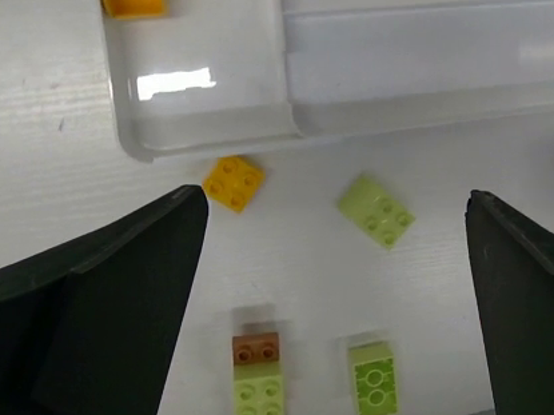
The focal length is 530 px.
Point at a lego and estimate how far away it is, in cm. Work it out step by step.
Position in the image: (374, 210)
Opposite edges: (347, 186), (404, 233)
Size in the image = sqrt((404 - 347)**2 + (233 - 186)**2) = 74 px
Physical size ~ 5.2 cm
Depth = focal length * physical size / size in the image = 530 * 5.2 / 74 = 37.2 cm
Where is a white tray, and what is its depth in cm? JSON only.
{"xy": [191, 130], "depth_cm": 35.1}
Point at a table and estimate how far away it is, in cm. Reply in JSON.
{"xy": [4, 150], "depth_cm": 32.9}
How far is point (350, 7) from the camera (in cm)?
36.0
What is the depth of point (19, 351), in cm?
6.9
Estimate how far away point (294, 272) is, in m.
0.380
